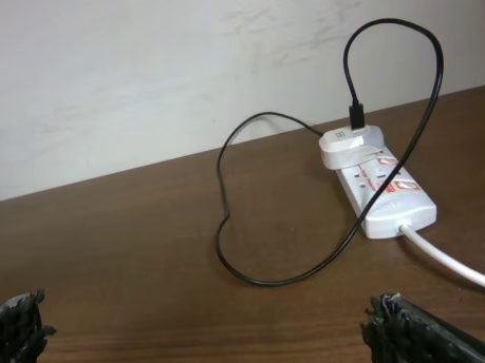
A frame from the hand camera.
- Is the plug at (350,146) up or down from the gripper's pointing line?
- down
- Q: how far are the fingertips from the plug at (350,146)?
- roughly 343 mm
